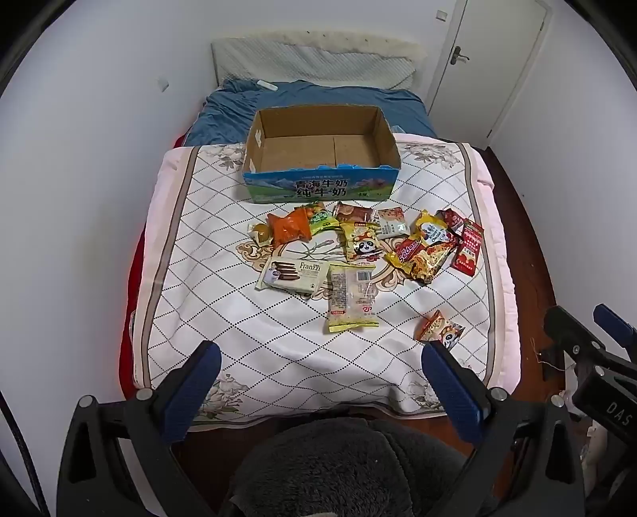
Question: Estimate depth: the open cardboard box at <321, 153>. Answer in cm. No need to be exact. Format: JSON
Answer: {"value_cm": 61}

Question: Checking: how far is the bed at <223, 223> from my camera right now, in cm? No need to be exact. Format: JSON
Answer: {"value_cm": 52}

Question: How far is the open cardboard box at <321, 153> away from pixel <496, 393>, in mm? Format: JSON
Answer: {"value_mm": 652}

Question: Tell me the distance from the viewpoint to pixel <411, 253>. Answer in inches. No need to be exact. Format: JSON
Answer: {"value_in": 18}

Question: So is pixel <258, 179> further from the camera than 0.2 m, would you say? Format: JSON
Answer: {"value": true}

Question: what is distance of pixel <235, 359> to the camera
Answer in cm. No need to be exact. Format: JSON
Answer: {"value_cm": 40}

